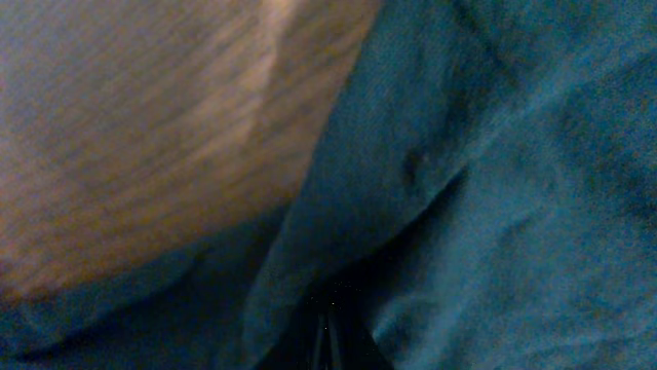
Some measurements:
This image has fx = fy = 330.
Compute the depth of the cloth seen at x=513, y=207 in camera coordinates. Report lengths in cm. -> It's about 7.2 centimeters away.
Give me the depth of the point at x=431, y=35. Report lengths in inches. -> Close to 2.7 inches.
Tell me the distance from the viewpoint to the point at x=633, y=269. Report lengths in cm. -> 7.0 centimeters.
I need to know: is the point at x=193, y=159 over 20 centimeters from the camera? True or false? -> false
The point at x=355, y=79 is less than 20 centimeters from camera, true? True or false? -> true
